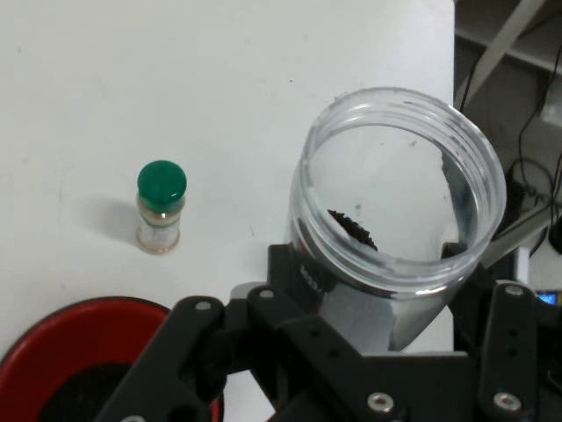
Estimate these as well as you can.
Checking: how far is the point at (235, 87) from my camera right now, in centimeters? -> It's 59.3 centimeters away.
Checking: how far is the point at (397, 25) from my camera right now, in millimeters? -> Around 711 millimeters.
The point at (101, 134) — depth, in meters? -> 0.524 meters or so.
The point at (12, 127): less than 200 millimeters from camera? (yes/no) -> no
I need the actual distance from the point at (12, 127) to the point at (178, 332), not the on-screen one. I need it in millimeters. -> Best guess: 457 millimeters.
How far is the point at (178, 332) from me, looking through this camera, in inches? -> Maybe 5.0 inches.
